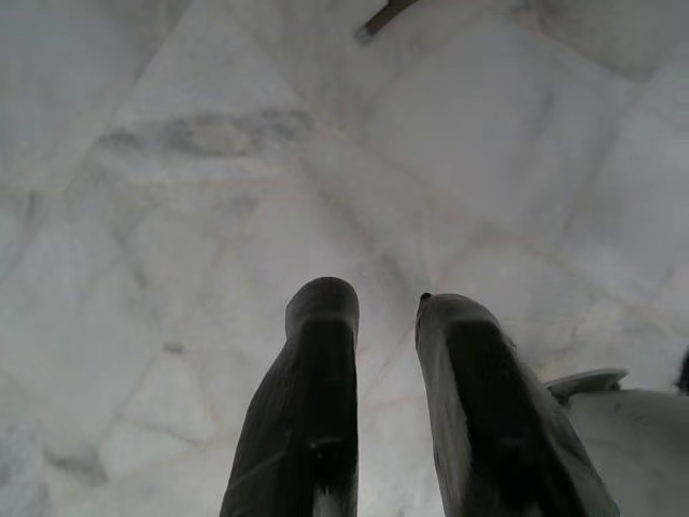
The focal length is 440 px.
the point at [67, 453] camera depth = 69.3cm
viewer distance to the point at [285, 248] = 66.8cm
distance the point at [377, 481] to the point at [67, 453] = 50.1cm
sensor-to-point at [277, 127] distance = 69.4cm
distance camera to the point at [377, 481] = 60.8cm
